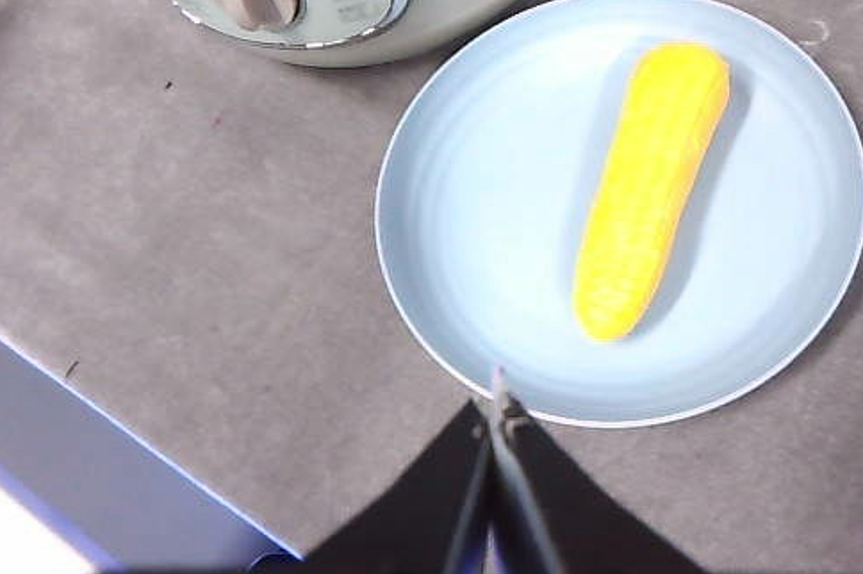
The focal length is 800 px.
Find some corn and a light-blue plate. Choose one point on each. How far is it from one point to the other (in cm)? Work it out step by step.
Corn: pixel (676, 102), depth ≈ 32.7 cm
Light-blue plate: pixel (493, 161), depth ≈ 36.9 cm
Difference across the image ≈ 7.7 cm
Depth difference = 36.9 - 32.7 = 4.2 cm
Distance = √(difference across the image² + depth difference²) = √(7.7² + 4.2²) = 8.8 cm
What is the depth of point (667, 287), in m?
0.328
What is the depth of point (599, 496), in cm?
9.5
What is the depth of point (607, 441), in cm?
31.4
